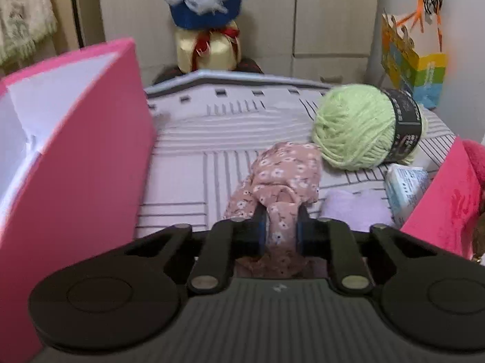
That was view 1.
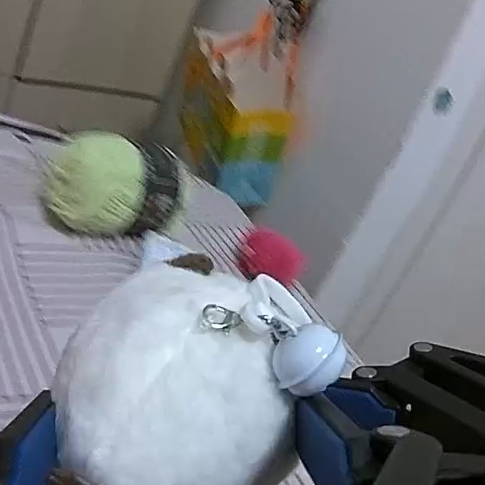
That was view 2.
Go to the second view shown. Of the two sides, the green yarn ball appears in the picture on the left.
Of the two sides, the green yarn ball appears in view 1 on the right.
